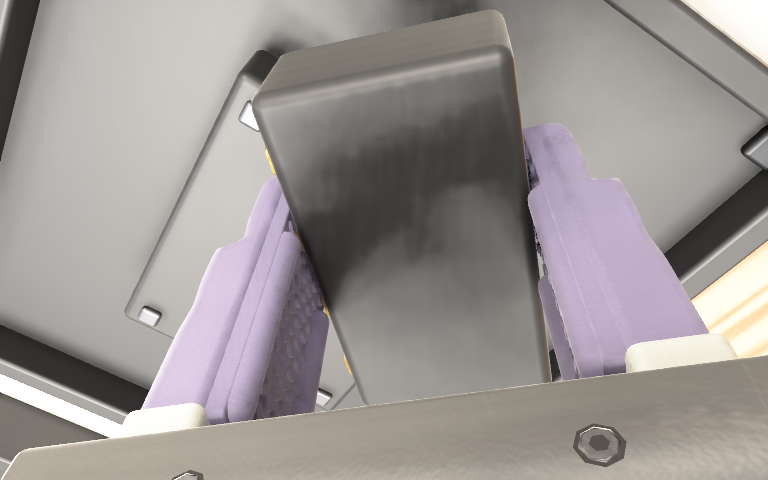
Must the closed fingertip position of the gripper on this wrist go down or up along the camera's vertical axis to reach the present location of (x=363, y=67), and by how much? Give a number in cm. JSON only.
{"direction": "up", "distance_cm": 2.2}

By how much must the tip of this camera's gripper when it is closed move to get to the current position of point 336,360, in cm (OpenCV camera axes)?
(-2.8, 5.8, 9.0)

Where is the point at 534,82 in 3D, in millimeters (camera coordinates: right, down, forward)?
(48, -50, 195)

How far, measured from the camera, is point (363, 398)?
160 millimetres

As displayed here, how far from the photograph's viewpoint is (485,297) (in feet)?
0.448

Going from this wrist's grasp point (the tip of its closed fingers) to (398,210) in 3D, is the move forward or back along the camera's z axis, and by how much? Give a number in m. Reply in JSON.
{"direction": "back", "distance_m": 0.028}

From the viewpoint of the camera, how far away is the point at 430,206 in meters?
0.124

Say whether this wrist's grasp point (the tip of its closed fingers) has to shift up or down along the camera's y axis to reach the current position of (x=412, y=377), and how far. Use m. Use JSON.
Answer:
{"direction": "down", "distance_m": 0.045}

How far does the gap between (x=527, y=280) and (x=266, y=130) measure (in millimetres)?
63

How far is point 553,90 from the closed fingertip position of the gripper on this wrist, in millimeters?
73

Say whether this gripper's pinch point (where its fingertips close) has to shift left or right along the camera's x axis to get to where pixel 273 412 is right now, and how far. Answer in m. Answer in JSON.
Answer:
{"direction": "left", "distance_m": 0.028}

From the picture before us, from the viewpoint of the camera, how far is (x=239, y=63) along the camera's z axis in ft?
0.658

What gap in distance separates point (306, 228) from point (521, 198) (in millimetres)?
45

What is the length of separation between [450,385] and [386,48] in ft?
0.274

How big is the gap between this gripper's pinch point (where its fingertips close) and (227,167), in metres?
0.074

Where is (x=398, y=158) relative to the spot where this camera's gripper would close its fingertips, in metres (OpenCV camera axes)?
(-0.006, -0.006, -0.035)

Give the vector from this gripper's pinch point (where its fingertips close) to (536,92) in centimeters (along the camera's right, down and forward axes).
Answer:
(4.0, -3.7, 4.4)

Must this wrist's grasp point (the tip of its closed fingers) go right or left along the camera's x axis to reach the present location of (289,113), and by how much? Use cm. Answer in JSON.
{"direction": "left", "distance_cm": 2.7}

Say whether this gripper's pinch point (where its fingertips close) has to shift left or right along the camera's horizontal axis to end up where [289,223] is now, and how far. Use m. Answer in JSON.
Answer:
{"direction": "left", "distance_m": 0.029}

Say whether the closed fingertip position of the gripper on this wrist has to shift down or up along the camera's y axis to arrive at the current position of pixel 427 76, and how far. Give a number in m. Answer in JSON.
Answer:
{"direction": "up", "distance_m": 0.019}
